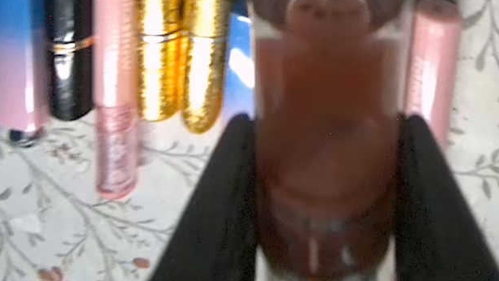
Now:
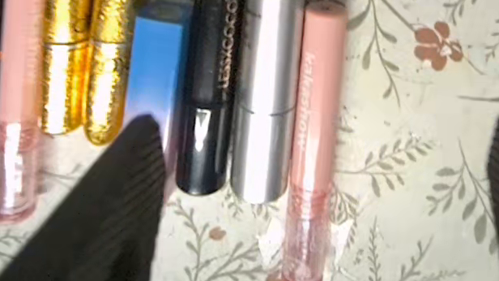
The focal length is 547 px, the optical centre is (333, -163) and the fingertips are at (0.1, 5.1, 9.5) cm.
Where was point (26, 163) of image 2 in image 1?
[126, 141]
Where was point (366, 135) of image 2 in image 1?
[477, 138]
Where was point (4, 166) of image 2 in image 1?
[105, 147]
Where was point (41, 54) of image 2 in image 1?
[135, 42]
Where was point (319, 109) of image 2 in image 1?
[427, 111]
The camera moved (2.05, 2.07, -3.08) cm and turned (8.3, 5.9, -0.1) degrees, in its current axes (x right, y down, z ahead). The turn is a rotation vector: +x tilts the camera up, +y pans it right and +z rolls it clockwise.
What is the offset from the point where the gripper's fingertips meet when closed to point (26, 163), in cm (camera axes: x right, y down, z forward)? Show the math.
Match in image 1: (126, 141)
Lens distortion: small
Corrected for the turn = (126, 141) rotated by (-8.3, -5.9, 0.1) degrees = (32, 273)
Parallax in y = 273 - 163 = 110 px
Pixels from centre = 273 - (-163) = 436 px
Depth = (focal length * move down - pixels from centre * move ahead) / parallax = (547 * 2.07 - 436 * (-3.08)) / 110 = (1132.29 - (-1342.88)) / 110 = 2475.17 / 110 = 22.5 cm
Right of the camera ≈ -12.7 cm
Down from the camera ≈ 12.5 cm
From the fingertips = (right, down, depth) - fingertips = (-12.7, 12.5, 22.5) - (0.1, 5.1, 9.5) = (-12.8, 7.4, 13.0) cm
If I closed now, would that point be between the fingertips? no
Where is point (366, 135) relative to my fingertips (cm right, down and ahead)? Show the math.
Match in image 1: (477, 138)
Lens distortion: small
Corrected for the turn = (477, 138) rotated by (-8.3, -5.9, 0.1) degrees = (428, 243)
Parallax in y = 243 - 135 = 108 px
Pixels from centre = 243 - (-163) = 406 px
Depth = (focal length * move down - pixels from centre * move ahead) / parallax = (547 * 2.07 - 406 * (-3.08)) / 108 = (1132.29 - (-1250.48)) / 108 = 2382.77 / 108 = 22.1 cm
Right of the camera ≈ 1.3 cm
Down from the camera ≈ 11.3 cm
From the fingertips = (right, down, depth) - fingertips = (1.3, 11.3, 22.1) - (0.1, 5.1, 9.5) = (1.2, 6.2, 12.6) cm
If I closed now, would that point be between the fingertips? no
